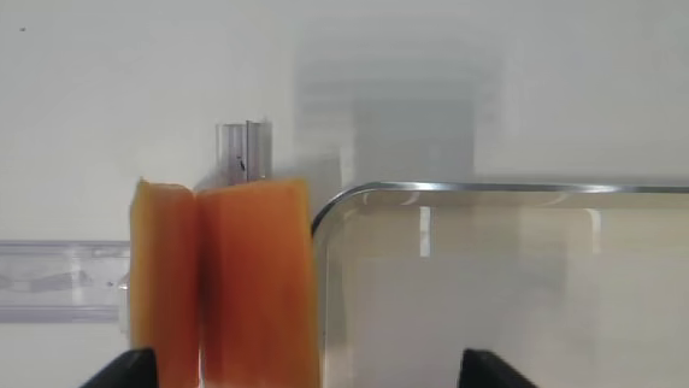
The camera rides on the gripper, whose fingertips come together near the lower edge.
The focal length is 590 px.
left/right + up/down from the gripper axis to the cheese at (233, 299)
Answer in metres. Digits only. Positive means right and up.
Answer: (-0.025, -0.023)
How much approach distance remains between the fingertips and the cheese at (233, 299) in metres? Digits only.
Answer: 0.076
